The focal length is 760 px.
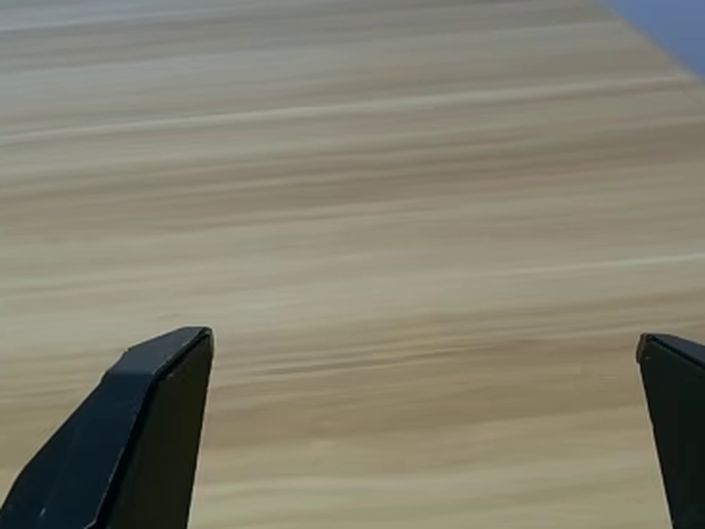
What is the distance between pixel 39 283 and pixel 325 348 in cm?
13.8

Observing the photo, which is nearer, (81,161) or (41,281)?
(41,281)

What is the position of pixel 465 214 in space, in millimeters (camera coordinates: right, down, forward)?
(53, -23, 359)

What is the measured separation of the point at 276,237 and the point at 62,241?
0.102 meters

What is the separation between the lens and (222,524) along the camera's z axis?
0.221 metres

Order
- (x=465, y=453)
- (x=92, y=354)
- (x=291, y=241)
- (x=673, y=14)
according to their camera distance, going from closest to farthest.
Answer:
1. (x=465, y=453)
2. (x=92, y=354)
3. (x=291, y=241)
4. (x=673, y=14)

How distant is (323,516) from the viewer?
0.730 ft

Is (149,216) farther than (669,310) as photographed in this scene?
Yes

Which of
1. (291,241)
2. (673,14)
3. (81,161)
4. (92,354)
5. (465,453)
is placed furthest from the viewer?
(673,14)

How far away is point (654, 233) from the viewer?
0.338 metres

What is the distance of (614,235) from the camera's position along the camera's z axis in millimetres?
338

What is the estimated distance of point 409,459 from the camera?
23.9cm

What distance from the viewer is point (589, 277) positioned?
314 millimetres

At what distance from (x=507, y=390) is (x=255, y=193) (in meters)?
0.180

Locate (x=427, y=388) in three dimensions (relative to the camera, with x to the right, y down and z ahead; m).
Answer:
(0.027, 0.044, 0.265)

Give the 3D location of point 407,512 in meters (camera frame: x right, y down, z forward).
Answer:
(0.017, 0.075, 0.222)

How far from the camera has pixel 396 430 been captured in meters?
0.249

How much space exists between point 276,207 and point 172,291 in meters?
0.079

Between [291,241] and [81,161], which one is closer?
[291,241]

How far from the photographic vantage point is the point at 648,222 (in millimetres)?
346

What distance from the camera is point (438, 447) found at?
0.794 feet

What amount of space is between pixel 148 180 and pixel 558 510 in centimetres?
27.7

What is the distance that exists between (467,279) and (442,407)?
0.250 ft
